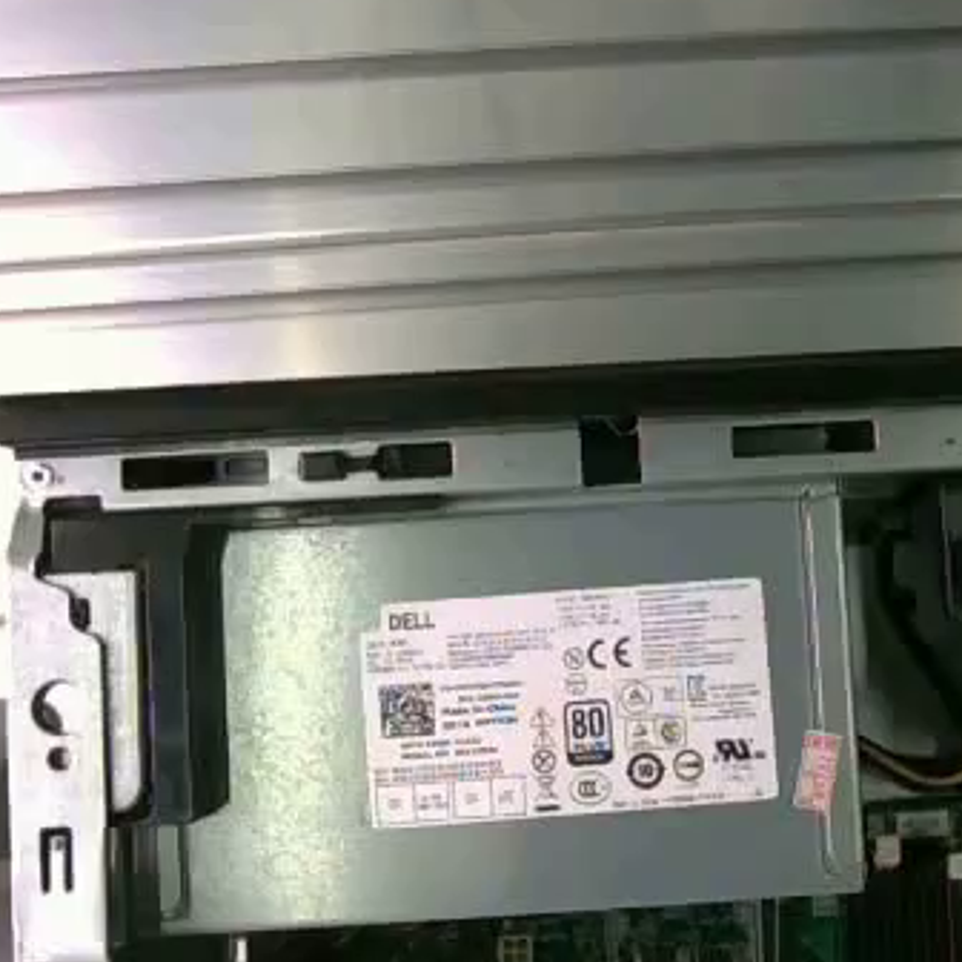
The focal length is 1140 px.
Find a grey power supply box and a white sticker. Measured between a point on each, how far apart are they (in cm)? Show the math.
Grey power supply box: at (539, 708), depth ≈ 21.5 cm
White sticker: at (614, 697), depth ≈ 21.6 cm
Offset across the image ≈ 1.4 cm
Depth offset = 21.6 - 21.5 = 0.1 cm
Distance = √(offset across the image² + depth offset²) = √(1.4² + 0.1²) = 1.4 cm
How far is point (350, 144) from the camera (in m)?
0.382
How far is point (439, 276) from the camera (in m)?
0.381
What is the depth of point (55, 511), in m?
0.206
